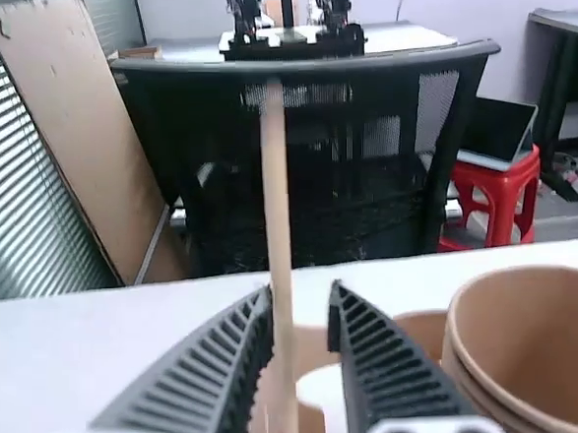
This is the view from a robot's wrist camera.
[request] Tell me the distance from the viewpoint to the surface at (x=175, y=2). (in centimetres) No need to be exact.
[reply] Around 192 cm.
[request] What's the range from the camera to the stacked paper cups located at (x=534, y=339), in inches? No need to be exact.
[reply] The camera is 7 in from the stacked paper cups located at (x=534, y=339).
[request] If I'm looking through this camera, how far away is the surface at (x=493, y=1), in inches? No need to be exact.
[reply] About 79 in.
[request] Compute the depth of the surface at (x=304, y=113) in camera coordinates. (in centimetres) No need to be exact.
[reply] 58 cm from the camera.
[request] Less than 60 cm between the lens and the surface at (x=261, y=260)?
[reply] No.
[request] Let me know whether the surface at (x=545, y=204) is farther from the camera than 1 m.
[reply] Yes.
